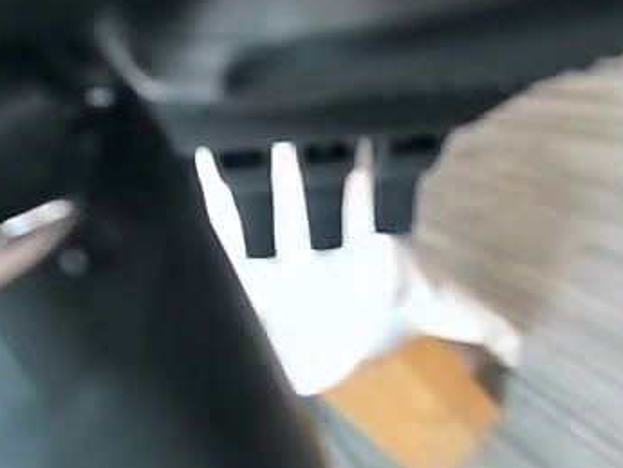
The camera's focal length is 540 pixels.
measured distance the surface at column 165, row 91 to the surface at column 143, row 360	3.0cm
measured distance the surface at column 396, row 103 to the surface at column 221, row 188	7.2cm
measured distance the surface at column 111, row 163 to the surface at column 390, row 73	3.3cm
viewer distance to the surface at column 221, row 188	13.7cm
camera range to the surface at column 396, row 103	7.4cm
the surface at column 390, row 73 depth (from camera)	5.9cm
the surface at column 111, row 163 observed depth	6.2cm
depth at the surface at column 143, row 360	6.3cm
